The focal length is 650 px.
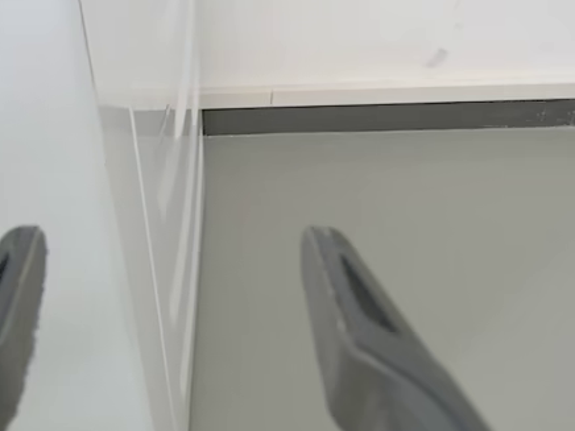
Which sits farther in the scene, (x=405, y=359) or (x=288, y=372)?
(x=288, y=372)

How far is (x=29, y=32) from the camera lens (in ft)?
0.646

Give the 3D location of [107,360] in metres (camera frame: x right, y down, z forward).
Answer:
(-0.090, 0.073, 0.315)

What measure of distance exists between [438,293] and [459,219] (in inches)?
4.94

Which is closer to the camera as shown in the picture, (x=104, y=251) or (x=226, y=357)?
(x=104, y=251)

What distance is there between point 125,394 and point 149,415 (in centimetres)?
2.5

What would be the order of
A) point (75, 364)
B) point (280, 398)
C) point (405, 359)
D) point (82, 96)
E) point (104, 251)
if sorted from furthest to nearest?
point (280, 398) > point (75, 364) > point (104, 251) > point (82, 96) > point (405, 359)

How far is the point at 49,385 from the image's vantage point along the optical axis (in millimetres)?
327

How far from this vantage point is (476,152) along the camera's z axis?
35.85 inches

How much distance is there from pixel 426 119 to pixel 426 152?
0.176 feet

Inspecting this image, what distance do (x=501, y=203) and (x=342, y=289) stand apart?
77.7cm

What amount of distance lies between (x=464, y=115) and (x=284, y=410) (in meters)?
0.511

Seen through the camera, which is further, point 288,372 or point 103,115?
point 288,372

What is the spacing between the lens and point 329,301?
9.5 centimetres

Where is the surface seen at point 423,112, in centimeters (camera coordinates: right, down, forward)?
(17.9, -14.1, 92.7)

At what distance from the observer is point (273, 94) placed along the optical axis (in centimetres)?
90.1

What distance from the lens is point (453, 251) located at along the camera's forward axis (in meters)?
0.773

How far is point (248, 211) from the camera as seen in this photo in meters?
0.818

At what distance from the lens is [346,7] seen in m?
0.836

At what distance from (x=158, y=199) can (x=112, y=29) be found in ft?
0.492

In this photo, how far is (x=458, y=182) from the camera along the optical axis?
86.4cm

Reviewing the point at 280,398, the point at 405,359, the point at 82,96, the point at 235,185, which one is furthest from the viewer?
the point at 235,185

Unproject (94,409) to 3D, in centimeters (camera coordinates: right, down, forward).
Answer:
(-10.5, 10.6, 34.2)
